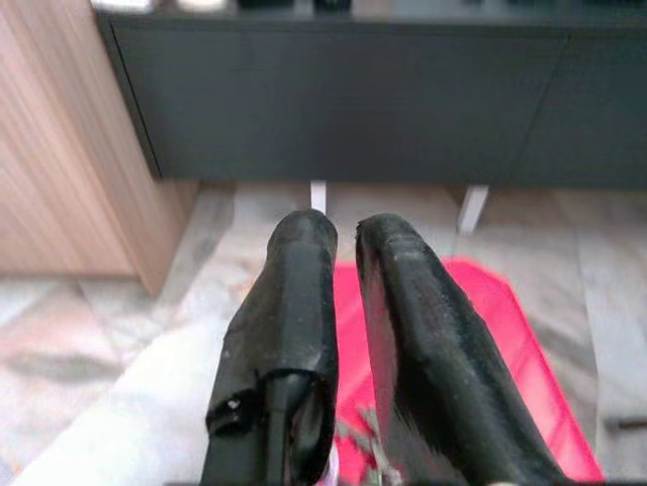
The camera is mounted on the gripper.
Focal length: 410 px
which nearer point 68,159 or point 120,126:
point 68,159
distance from camera to point 53,433:
29.2 in
depth excess of point 152,210 over point 612,456:
6.9 in
point-to-point distance point 152,210–point 612,456:
39.9 in
